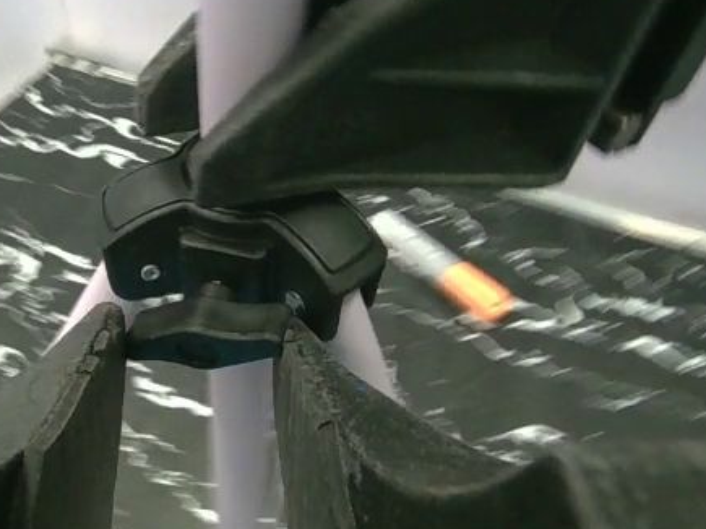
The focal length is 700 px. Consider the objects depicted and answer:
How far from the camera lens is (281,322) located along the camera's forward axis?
0.132m

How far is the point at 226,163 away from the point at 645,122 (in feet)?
0.284

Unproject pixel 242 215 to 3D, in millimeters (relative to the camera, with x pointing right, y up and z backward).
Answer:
(-21, 9, -132)

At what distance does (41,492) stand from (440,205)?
1.723 feet

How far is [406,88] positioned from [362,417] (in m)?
0.065

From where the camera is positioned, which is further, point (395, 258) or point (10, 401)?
point (395, 258)

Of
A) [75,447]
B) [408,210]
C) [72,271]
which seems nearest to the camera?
[75,447]

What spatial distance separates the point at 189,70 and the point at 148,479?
31.6cm

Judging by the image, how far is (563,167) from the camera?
5.97 inches

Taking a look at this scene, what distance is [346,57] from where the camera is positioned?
11.7cm

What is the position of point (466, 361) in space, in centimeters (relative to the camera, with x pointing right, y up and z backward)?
(7.0, -6.2, -47.8)

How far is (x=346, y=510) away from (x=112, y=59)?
72.1 cm

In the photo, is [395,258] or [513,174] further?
[395,258]

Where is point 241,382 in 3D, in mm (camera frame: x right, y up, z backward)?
(-26, -27, -163)

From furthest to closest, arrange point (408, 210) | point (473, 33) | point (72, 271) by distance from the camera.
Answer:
point (408, 210), point (72, 271), point (473, 33)

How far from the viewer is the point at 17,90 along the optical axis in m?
0.629

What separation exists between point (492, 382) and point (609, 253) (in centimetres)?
15.7

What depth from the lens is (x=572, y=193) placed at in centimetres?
60.6

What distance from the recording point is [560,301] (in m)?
0.524

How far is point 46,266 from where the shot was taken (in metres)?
0.485

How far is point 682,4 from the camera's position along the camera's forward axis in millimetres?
142

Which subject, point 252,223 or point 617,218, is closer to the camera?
point 252,223

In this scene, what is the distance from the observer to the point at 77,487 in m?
0.086
